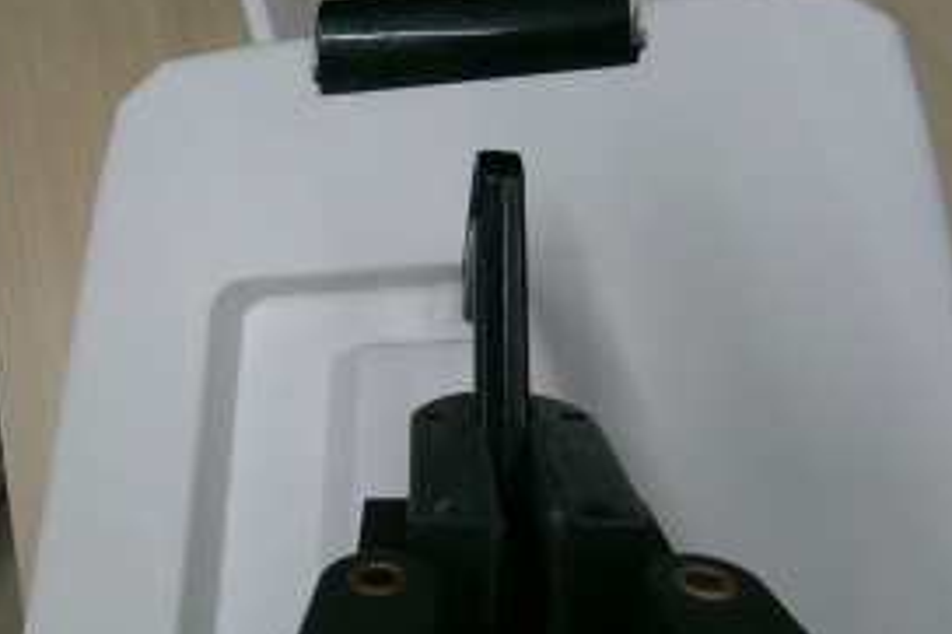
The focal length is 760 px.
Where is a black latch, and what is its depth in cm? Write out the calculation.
Pixel: (488, 29)
Opposite edges: (317, 47), (630, 15)
Span in the image = √((630 − 317)² + (47 − 15)²) = 315 px
Actual span ≈ 6.4 cm
Distance from the camera = focal length × actual span / span in the image = 760 × 6.4 / 315 = 15.4 cm
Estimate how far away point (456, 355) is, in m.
0.14
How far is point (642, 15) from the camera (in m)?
0.15
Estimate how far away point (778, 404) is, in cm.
11.4
